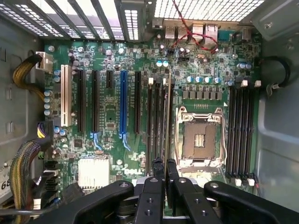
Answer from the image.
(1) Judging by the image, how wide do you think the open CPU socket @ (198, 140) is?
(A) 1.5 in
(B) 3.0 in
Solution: B
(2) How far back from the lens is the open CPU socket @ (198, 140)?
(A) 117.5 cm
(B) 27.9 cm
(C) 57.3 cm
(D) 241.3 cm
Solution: B
